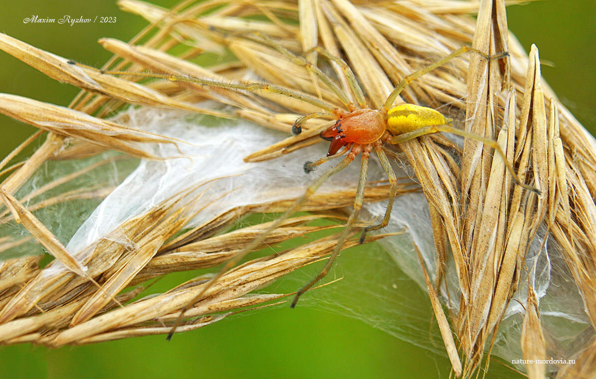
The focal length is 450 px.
1. Is the spider in excess of 0.7 in from the lens? Return JSON.
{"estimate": true}
